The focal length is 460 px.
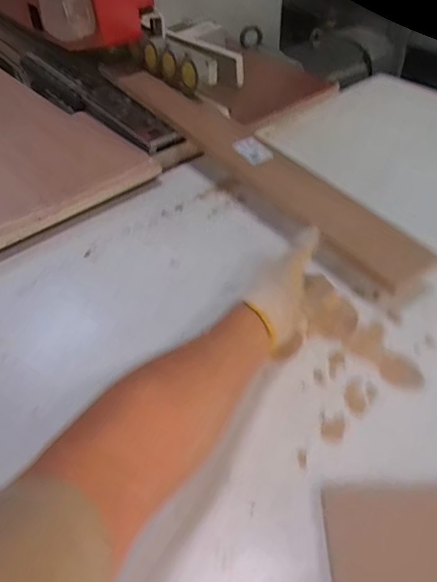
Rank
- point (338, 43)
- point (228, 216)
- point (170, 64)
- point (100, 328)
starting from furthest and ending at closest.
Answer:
point (338, 43) → point (170, 64) → point (228, 216) → point (100, 328)

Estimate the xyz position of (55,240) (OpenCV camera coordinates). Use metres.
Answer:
(-0.237, -0.073, 0.662)

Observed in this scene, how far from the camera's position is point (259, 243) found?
0.638 metres

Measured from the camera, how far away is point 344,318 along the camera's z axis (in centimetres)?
55.0

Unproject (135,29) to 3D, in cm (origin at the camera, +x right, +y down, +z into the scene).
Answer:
(-15.3, -47.9, 83.5)

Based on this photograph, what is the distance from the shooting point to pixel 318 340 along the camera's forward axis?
1.738 ft

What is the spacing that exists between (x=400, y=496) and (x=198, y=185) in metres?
0.517

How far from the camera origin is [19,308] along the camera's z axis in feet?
1.868

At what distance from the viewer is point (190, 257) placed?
0.637 m

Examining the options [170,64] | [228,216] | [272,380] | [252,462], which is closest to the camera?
[252,462]

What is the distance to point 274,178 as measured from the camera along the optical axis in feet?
2.201

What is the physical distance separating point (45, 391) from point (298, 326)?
0.301 meters

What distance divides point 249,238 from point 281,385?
239mm

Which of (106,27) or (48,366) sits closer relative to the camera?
(48,366)

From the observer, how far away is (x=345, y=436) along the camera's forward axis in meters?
0.450

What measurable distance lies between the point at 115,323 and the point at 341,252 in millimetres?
296

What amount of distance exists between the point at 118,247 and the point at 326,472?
400mm

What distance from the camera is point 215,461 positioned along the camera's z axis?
44.0 cm

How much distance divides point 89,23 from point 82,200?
1.086ft

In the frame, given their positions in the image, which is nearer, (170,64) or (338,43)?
(170,64)

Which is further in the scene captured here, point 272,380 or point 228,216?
point 228,216

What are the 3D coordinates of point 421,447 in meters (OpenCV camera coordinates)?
(0.195, 0.150, 0.438)

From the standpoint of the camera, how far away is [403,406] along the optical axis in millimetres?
466
